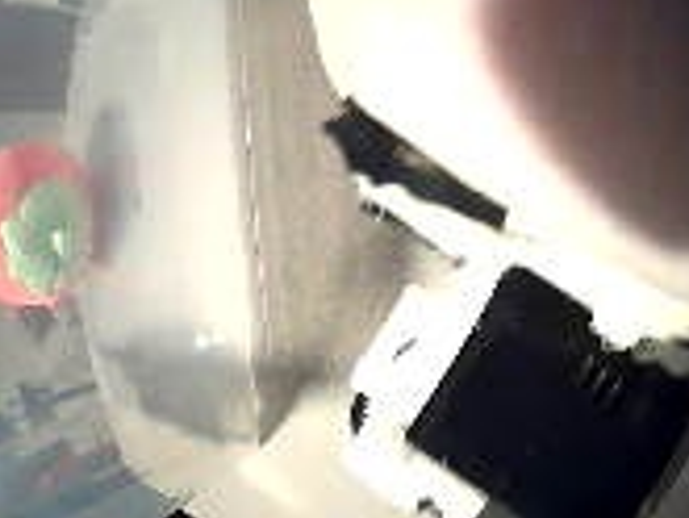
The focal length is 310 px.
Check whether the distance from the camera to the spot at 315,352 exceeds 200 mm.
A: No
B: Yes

A

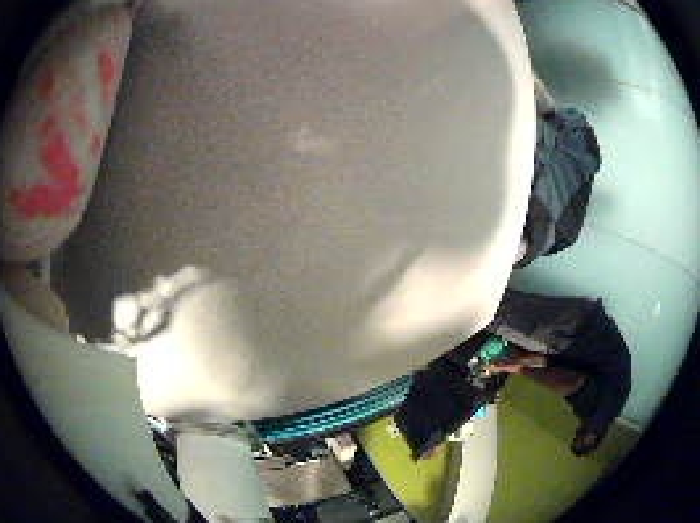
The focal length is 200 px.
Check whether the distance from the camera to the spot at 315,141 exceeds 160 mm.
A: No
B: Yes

A

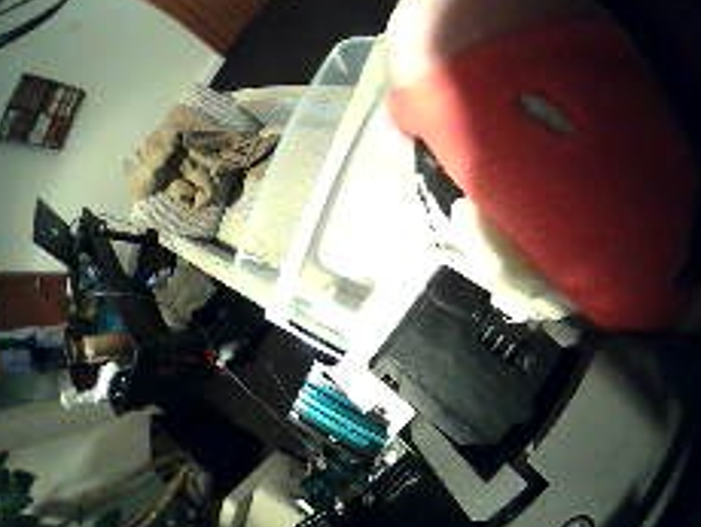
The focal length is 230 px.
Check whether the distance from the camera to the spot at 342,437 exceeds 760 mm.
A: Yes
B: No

B

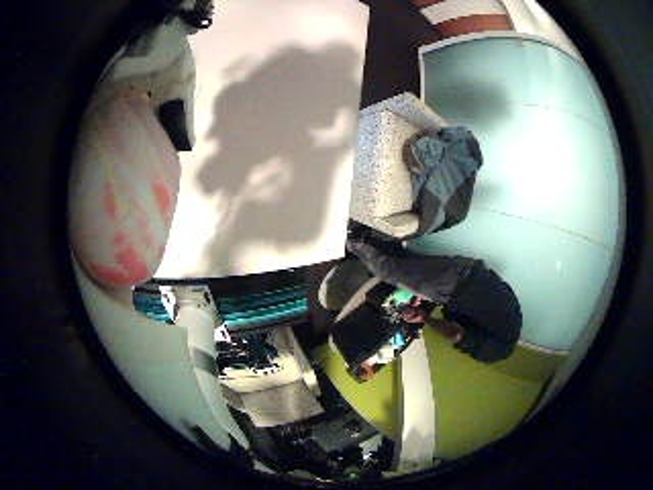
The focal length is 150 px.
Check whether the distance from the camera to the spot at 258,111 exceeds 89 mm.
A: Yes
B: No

A

